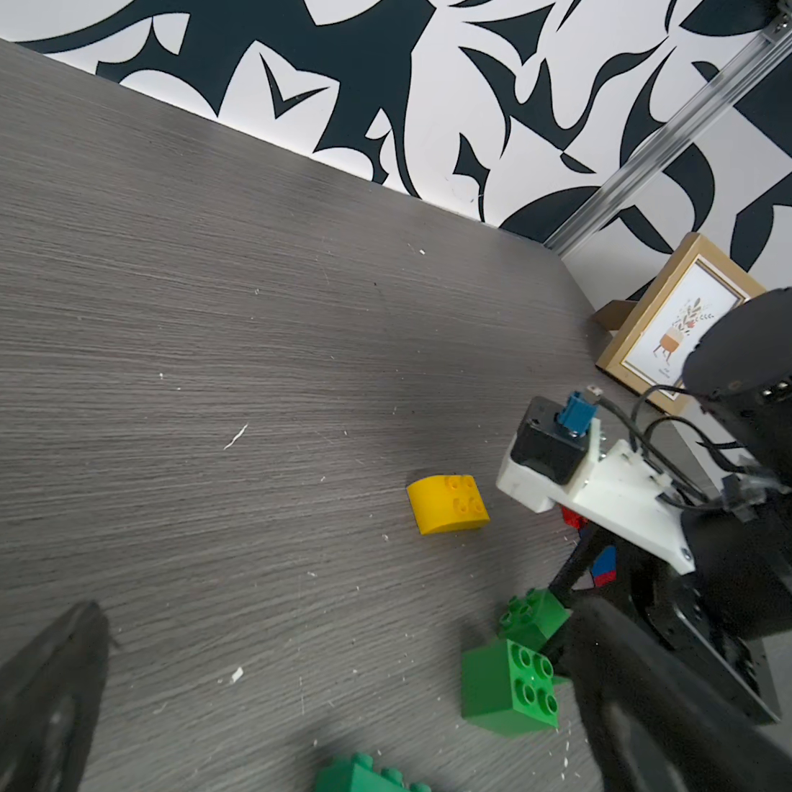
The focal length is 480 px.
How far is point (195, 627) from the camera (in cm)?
22.5
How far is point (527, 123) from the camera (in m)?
0.698
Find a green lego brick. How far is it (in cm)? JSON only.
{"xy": [506, 675], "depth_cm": 25.9}
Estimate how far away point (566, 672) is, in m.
0.281
